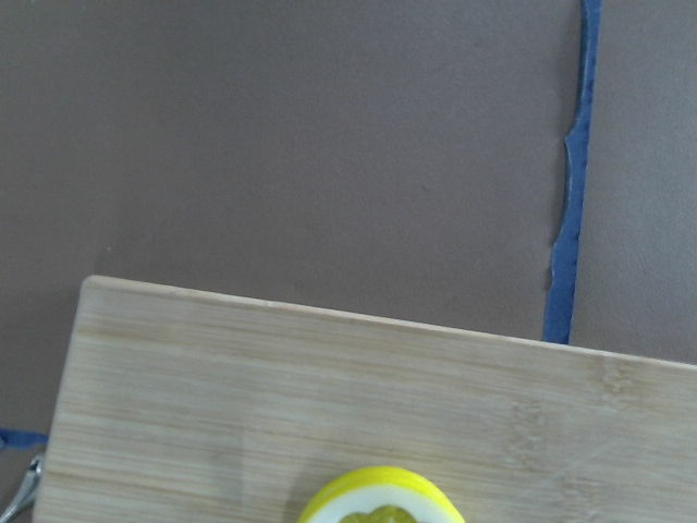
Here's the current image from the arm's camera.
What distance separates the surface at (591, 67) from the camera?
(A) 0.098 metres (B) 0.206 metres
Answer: B
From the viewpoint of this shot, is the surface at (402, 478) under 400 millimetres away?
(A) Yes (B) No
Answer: A
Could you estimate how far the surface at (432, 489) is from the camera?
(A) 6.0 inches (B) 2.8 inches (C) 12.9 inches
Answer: A
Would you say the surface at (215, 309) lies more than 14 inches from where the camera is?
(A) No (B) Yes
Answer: A
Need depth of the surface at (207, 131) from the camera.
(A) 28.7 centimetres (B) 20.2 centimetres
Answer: B
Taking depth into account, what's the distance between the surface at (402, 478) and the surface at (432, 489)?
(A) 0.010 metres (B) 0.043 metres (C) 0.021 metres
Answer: A
